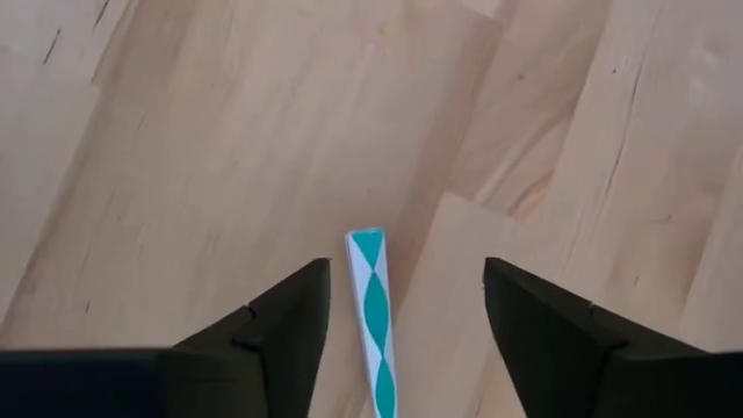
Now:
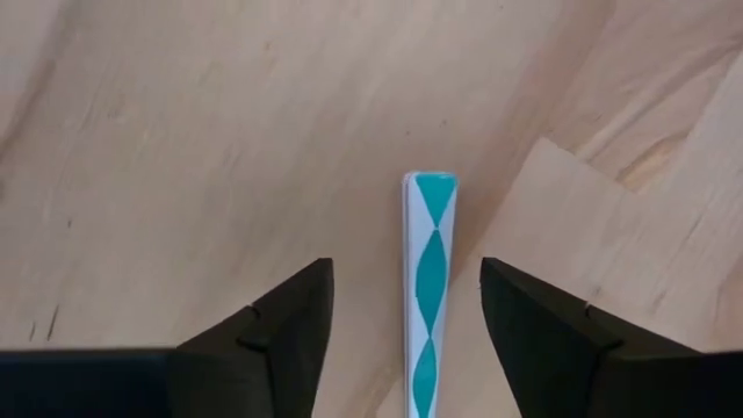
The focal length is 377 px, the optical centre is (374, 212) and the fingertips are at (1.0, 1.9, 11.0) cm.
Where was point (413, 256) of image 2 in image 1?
[359, 293]
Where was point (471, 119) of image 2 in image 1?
[390, 185]
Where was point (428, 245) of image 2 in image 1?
[370, 284]
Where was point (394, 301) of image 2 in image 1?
[350, 332]
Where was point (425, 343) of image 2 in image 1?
[380, 362]
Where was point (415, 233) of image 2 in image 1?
[358, 276]
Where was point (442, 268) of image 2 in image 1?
[384, 301]
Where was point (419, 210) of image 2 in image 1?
[358, 259]
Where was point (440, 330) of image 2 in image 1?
[390, 351]
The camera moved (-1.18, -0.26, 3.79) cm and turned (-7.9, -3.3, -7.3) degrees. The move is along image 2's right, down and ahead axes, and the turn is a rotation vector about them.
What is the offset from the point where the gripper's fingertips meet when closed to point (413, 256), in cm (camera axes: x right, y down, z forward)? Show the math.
Match in image 1: (359, 293)
Lens distortion: small
Without the rotation = (359, 293) rotated by (7.9, 3.3, 7.3) degrees = (374, 239)
Shift in x = 374 − 413 = -39 px
Pixels from centre = 374 − 374 = 0 px
Depth = (focal length × move right − pixels from centre × move ahead) ÷ shift = (377 × (-1.18) − 0 × 3.79) ÷ (-39) = (-444.86 − 0) ÷ (-39) = -444.86 ÷ (-39) = 11.4 cm
Right of the camera = (x − centre x) × depth ÷ focal length = (413 − 374) × 11.4 ÷ 377 = 1.2 cm
Down from the camera = (y − centre y) × depth ÷ focal length = (256 − 212) × 11.4 ÷ 377 = 1.3 cm
From the fingertips = (right, down, depth) − fingertips = (1.2, 1.3, 11.4) − (1.0, 1.9, 11.0) = (0.2, -0.6, 0.4) cm
Would the fingertips close on that exact spot? maybe
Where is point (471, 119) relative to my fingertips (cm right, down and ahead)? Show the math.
Match in image 1: (390, 185)
Lens distortion: small
Without the rotation = (390, 185) rotated by (7.9, 3.3, 7.3) degrees = (419, 136)
Shift in x = 419 − 471 = -52 px
Pixels from centre = 419 − 374 = 45 px
Depth = (focal length × move right − pixels from centre × move ahead) ÷ shift = (377 × (-1.18) − 45 × 3.79) ÷ (-52) = (-444.86 − 170.55) ÷ (-52) = -615.41 ÷ (-52) = 11.8 cm
Right of the camera = (x − centre x) × depth ÷ focal length = (471 − 374) × 11.8 ÷ 377 = 3.0 cm
Down from the camera = (y − centre y) × depth ÷ focal length = (119 − 212) × 11.8 ÷ 377 = -2.9 cm
From the fingertips = (right, down, depth) − fingertips = (3.0, -2.9, 11.8) − (1.0, 1.9, 11.0) = (2.0, -4.8, 0.8) cm
Would the fingertips close on that exact spot? no
